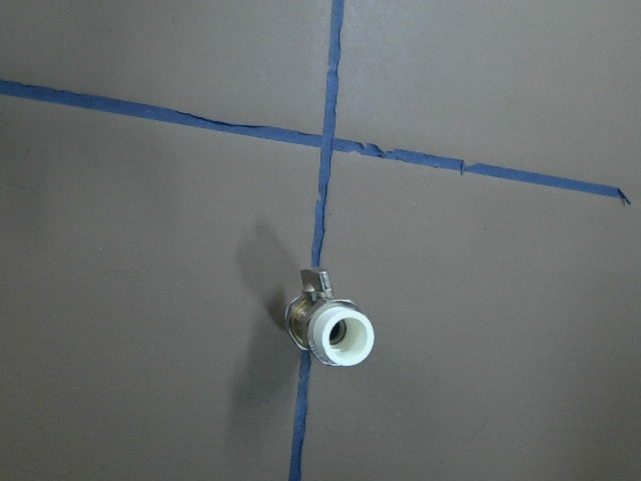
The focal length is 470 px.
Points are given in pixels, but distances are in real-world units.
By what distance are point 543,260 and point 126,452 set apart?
0.382 meters

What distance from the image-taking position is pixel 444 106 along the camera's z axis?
1.327ft

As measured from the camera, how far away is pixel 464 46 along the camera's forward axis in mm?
411

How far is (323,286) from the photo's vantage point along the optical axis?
0.294 m

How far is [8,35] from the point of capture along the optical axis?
30.7 centimetres

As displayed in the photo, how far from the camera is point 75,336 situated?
12.46 inches

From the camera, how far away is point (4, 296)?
30.4cm

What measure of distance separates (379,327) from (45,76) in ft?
0.999

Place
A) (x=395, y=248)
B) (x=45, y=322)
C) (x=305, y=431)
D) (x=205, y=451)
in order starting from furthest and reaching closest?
1. (x=395, y=248)
2. (x=305, y=431)
3. (x=205, y=451)
4. (x=45, y=322)

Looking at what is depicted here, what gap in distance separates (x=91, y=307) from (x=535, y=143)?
1.304 ft

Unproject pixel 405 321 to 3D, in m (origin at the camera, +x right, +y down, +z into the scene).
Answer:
(0.070, 0.065, 0.391)

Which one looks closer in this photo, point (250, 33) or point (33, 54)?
point (33, 54)

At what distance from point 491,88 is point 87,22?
0.330m

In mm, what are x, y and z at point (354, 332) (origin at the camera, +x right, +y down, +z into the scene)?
(20, 55, 286)

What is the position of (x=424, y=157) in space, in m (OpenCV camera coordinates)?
(0.088, -0.073, 0.398)

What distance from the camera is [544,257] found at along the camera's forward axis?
0.433m

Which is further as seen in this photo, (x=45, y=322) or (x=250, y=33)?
(x=250, y=33)

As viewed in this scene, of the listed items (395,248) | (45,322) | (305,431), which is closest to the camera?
(45,322)

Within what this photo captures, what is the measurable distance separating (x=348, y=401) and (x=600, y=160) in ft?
1.101

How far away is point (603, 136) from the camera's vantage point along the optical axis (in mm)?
456

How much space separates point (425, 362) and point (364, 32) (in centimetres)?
28.0

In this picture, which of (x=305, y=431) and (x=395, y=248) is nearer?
(x=305, y=431)

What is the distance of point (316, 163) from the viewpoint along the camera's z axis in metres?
0.370
